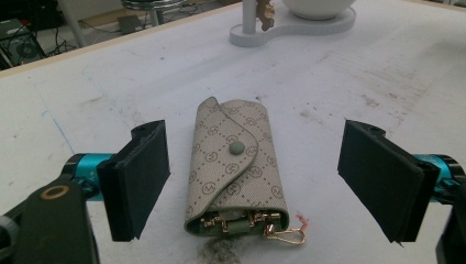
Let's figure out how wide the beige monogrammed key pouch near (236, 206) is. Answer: Around 57 millimetres across.
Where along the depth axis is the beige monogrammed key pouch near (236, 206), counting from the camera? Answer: 136 millimetres from the camera.
